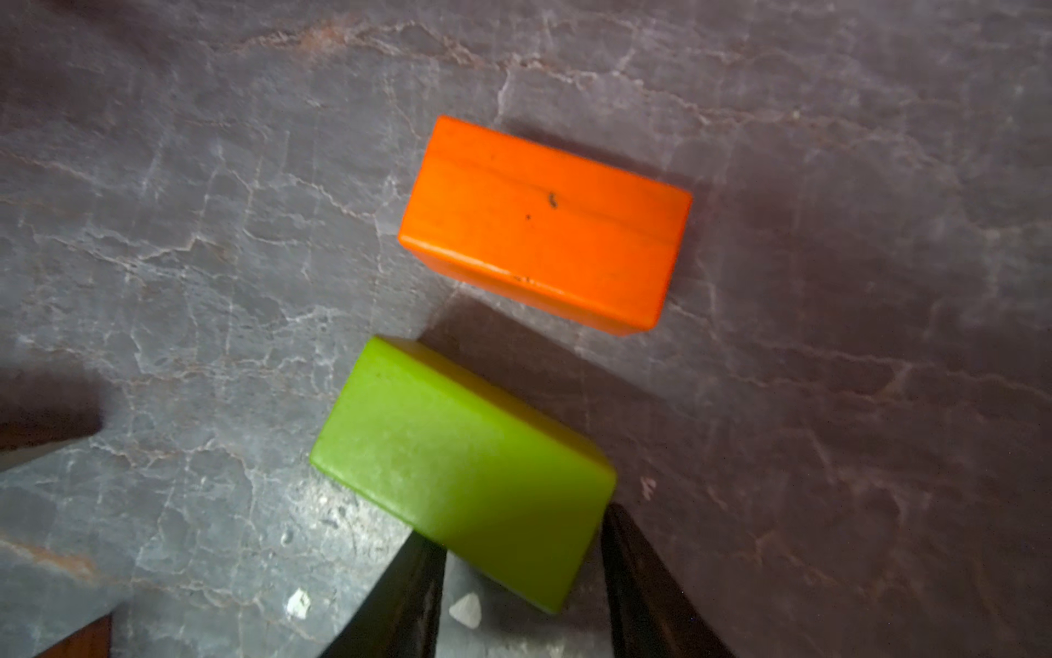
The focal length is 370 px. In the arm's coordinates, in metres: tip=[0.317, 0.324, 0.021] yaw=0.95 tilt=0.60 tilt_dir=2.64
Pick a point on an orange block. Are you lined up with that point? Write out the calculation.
Orange block: at (546, 222)
Where the gripper would land if lowered vertically: (522, 532)
Error right in the image ≈ 0.006 m
Error up in the image ≈ 0.068 m
Image right, in the arm's axes = (cos(yaw), sin(yaw)) = (cos(0.95), sin(0.95)) = (0.582, 0.813)
Image up, in the arm's axes = (-sin(yaw), cos(yaw)) = (-0.813, 0.582)
Move = error right · image right + error up · image up = 0.006 · (0.582, 0.813) + 0.068 · (-0.813, 0.582) = (-0.052, 0.044) m
New position = tip + move = (0.317, 0.324) + (-0.052, 0.044) = (0.265, 0.368) m
Length of the move = √((-0.052)² + 0.044²) = 0.068 m
Lined up (within 0.02 m)? 0.068 ≥ 0.02, so no
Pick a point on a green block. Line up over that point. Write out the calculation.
Green block: at (461, 473)
Where the gripper would land if lowered vertically: (522, 532)
Error right in the image ≈ -0.011 m
Error up in the image ≈ 0.019 m
Image right, in the arm's axes = (cos(yaw), sin(yaw)) = (cos(0.95), sin(0.95)) = (0.582, 0.813)
Image up, in the arm's axes = (-sin(yaw), cos(yaw)) = (-0.813, 0.582)
Move = error right · image right + error up · image up = -0.011 · (0.582, 0.813) + 0.019 · (-0.813, 0.582) = (-0.022, 0.002) m
New position = tip + move = (0.317, 0.324) + (-0.022, 0.002) = (0.295, 0.326) m
Length of the move = √((-0.022)² + 0.002²) = 0.022 m
Lined up to begin with (within 0.02 m)? 0.022 ≥ 0.02, so no
